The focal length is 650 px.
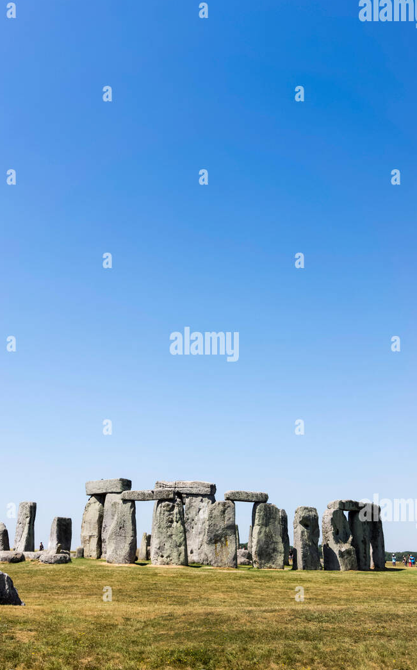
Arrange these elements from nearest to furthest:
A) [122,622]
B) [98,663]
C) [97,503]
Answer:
[98,663]
[122,622]
[97,503]

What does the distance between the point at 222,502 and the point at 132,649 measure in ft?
54.1

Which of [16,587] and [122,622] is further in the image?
[16,587]

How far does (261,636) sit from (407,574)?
18.9 meters

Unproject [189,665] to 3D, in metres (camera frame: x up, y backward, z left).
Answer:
(-7.03, -13.29, 0.41)

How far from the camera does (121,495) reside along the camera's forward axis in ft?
103

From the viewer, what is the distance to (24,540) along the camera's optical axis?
36585 millimetres

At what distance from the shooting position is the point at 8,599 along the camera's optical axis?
57.0ft

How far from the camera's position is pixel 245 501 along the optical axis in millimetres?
31206

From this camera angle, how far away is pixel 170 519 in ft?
97.7

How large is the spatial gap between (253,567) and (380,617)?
1417cm

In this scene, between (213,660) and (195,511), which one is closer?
(213,660)

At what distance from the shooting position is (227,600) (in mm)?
19759

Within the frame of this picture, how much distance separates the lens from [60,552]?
31.8 m

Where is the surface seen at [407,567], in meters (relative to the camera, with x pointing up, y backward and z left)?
(-14.81, -40.19, -12.63)

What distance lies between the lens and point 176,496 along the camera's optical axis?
109 ft

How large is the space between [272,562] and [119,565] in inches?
287

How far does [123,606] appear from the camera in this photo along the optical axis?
18.4m

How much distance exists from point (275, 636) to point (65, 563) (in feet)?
57.5

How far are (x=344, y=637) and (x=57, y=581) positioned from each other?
12942mm

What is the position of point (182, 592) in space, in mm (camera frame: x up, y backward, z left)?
(-8751, -21306, 887)

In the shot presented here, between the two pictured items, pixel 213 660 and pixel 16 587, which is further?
pixel 16 587

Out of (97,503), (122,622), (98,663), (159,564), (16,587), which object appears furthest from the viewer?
(97,503)
